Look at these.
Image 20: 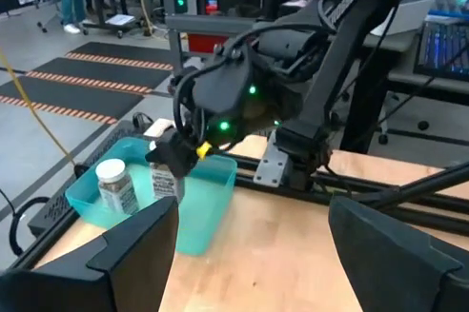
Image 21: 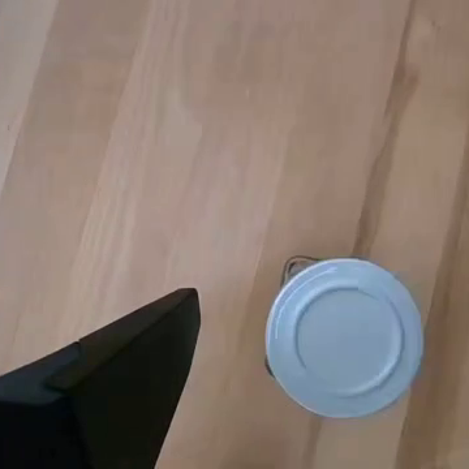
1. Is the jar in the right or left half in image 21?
right
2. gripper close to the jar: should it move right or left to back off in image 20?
right
